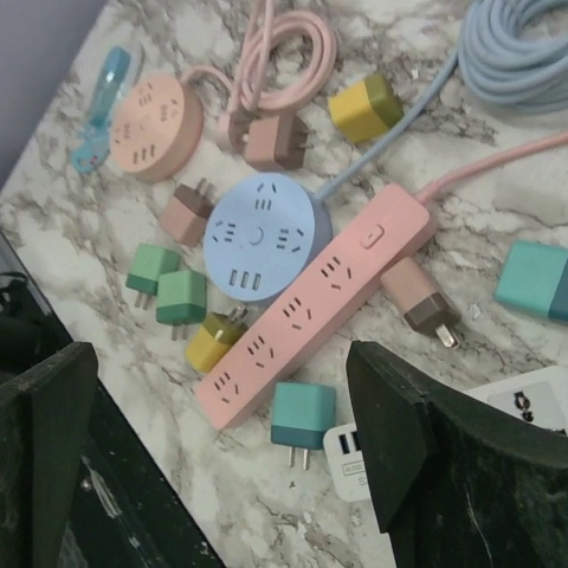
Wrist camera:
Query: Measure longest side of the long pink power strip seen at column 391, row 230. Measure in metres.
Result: 0.228 m.
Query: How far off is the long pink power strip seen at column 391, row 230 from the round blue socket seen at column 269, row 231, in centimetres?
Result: 10.0 cm.
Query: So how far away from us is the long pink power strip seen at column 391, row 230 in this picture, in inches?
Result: 13.9 in.
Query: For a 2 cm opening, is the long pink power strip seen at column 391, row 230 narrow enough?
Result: No.
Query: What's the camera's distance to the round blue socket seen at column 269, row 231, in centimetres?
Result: 41.2 cm.
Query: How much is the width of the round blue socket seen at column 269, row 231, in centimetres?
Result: 10.7 cm.
